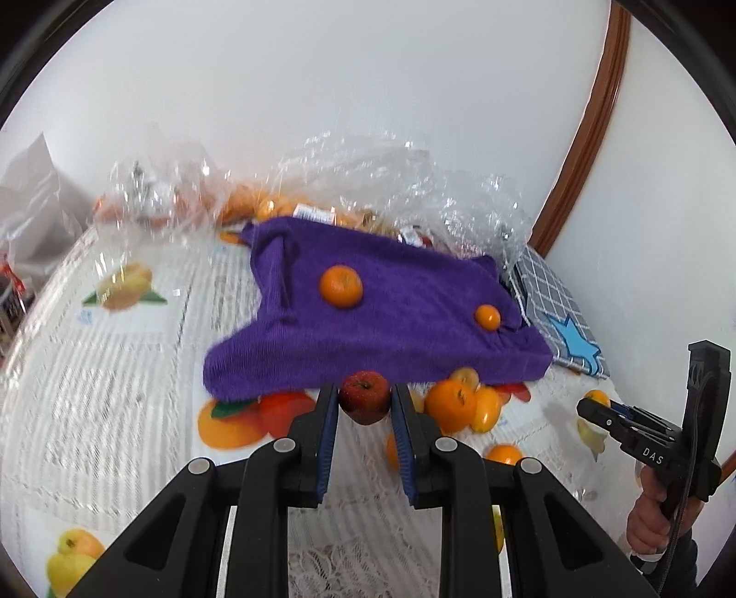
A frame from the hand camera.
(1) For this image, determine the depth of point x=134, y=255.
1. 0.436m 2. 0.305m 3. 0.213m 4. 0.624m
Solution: 3
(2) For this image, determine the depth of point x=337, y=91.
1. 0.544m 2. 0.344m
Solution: 2
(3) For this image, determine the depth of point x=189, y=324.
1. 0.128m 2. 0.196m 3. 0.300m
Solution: 2
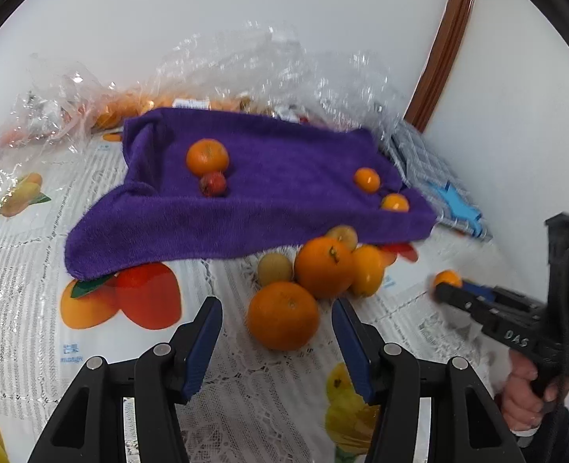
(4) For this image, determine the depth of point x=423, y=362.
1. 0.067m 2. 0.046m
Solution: 1
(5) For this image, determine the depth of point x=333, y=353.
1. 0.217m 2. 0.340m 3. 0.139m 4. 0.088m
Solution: 3
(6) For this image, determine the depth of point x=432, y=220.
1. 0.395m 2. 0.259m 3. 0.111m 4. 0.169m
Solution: 2
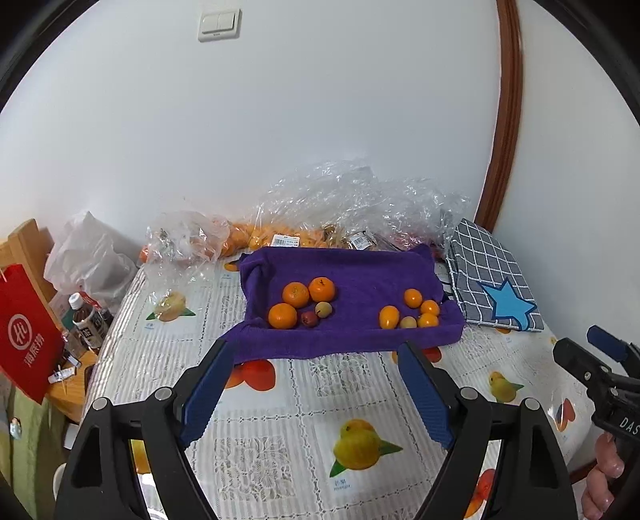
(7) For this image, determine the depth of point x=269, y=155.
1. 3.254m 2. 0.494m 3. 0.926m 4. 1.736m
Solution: 2
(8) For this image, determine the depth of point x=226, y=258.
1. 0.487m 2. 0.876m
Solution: 1
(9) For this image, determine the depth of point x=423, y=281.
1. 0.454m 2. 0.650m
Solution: 1
